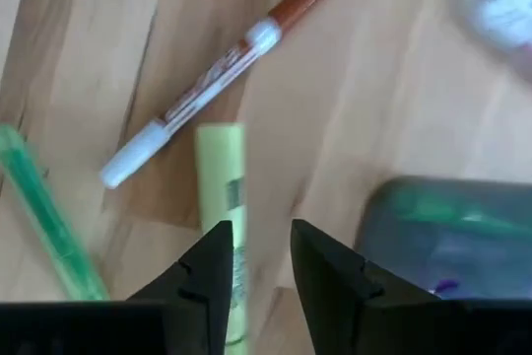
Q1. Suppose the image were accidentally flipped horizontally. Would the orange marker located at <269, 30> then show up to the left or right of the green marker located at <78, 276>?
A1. Left

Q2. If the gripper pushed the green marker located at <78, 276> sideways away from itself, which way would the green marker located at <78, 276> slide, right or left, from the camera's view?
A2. Left

